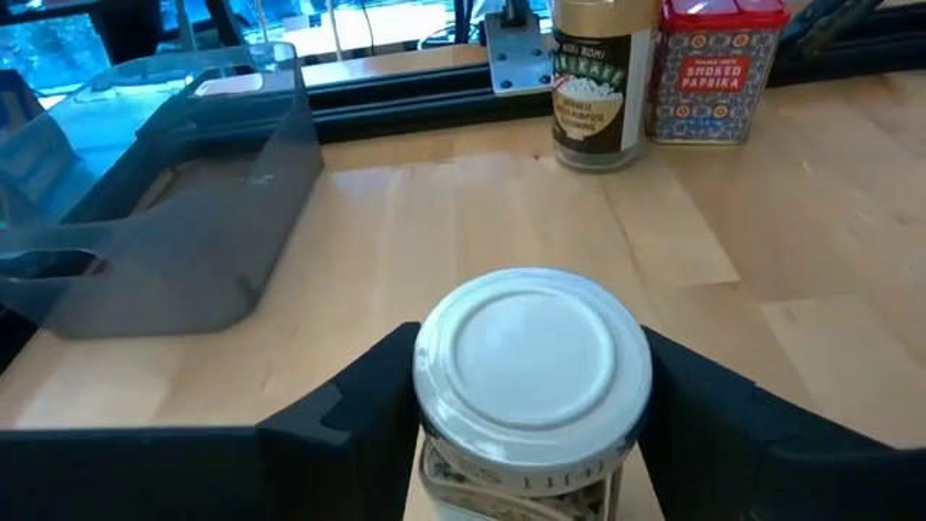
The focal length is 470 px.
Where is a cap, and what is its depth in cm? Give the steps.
Position in the image: (436, 436)
Edges: (414, 382), (650, 382)
Span in pixels = 650 - 414 = 236 px
Physical span: about 4.3 cm
Distance from the camera = focal length * physical span / span in pixels = 470 * 4.3 / 236 = 8.6 cm
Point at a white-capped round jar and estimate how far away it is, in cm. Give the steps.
Position in the image: (531, 363)
Edges: (415, 393), (650, 393)
Span in pixels = 650 - 415 = 235 px
Physical span: about 4.2 cm
Distance from the camera = focal length * physical span / span in pixels = 470 * 4.2 / 235 = 8.4 cm
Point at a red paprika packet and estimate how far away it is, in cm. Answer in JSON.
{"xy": [716, 65], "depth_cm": 28.0}
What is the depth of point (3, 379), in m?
0.240
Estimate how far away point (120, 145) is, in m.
0.337
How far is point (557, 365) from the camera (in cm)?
8.6
